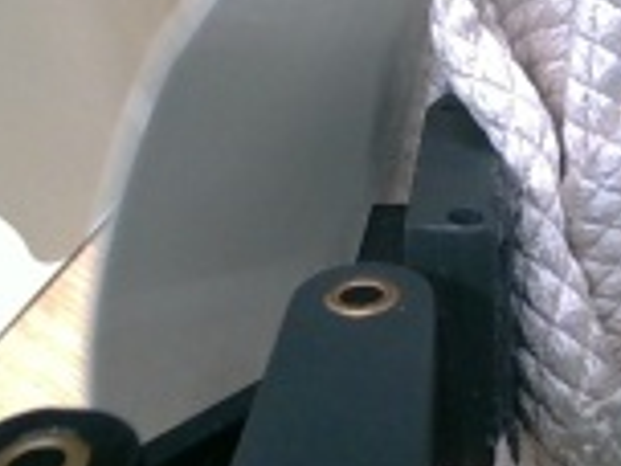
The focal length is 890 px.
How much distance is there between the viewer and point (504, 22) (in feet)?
0.279

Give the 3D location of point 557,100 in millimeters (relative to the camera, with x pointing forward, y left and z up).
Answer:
(84, -24, 13)

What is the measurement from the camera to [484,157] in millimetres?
85

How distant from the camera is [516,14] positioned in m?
0.084

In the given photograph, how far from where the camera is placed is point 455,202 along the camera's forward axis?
0.078m

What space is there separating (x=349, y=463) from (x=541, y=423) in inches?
1.26

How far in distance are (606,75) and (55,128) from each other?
0.160 meters

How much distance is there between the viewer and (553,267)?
8.0 cm

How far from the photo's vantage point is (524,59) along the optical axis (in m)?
0.085

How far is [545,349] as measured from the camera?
0.264 ft

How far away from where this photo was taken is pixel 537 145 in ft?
0.270

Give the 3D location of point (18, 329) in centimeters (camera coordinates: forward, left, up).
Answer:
(24.8, 7.1, -2.3)

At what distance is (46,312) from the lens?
0.248 meters

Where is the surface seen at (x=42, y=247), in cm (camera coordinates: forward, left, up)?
(23.4, 6.2, -0.3)
